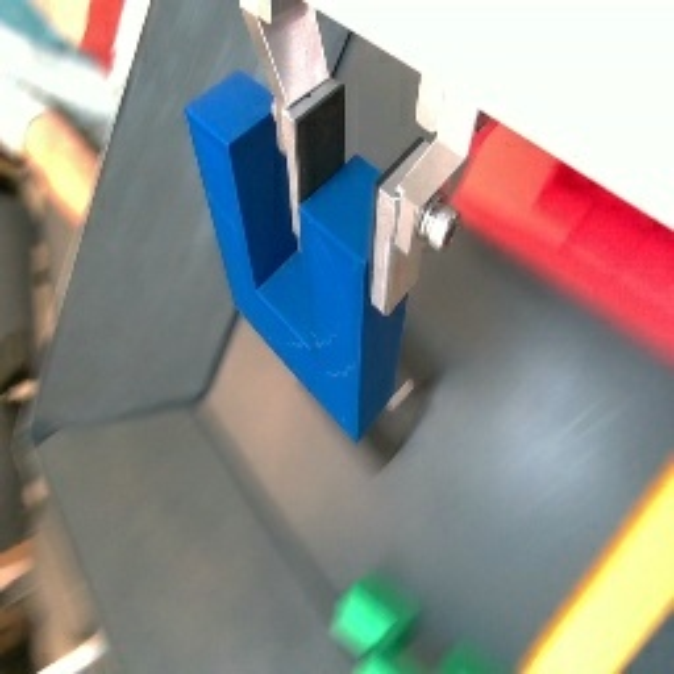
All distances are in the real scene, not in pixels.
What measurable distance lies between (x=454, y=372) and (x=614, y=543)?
0.165m

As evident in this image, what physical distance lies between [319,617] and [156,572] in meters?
0.194

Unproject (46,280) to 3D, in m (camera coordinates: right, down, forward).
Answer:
(-0.751, -0.112, 1.077)

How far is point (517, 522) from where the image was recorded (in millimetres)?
371

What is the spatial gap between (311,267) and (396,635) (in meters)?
0.327

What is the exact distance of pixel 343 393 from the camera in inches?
7.26

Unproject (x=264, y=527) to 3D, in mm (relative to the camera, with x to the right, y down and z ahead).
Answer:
(-80, 177, 506)

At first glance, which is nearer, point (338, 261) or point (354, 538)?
point (338, 261)

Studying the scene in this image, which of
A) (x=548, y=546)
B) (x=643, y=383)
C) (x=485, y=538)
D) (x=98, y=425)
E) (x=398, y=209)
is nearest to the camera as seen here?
(x=398, y=209)

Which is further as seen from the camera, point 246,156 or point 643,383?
point 643,383

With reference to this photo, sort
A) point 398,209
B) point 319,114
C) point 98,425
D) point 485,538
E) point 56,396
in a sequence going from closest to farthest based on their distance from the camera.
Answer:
point 398,209, point 319,114, point 485,538, point 56,396, point 98,425

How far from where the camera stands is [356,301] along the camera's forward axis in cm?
14.3

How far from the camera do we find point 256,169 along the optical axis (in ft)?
0.564

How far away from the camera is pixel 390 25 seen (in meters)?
0.083

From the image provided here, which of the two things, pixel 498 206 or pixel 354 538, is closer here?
pixel 498 206

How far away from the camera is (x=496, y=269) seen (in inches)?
15.40

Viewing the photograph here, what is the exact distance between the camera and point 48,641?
81.0 cm

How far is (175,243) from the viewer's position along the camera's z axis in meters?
0.528

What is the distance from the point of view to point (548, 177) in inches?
12.79

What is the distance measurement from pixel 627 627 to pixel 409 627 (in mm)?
188

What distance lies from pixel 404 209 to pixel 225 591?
1.499ft

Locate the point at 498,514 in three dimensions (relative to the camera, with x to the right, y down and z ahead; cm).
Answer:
(15.7, 12.4, 38.0)

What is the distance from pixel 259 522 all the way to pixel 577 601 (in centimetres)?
34.0
